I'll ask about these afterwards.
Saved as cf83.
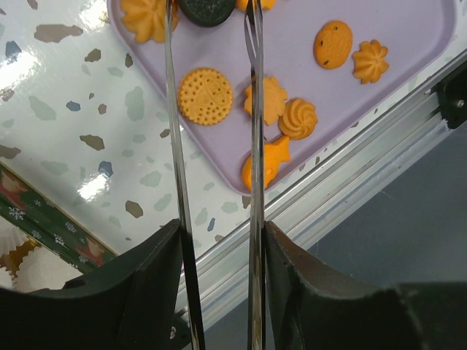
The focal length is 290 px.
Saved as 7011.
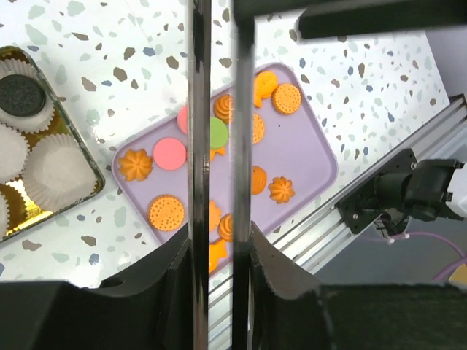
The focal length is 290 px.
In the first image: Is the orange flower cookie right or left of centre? right
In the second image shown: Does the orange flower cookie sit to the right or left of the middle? left
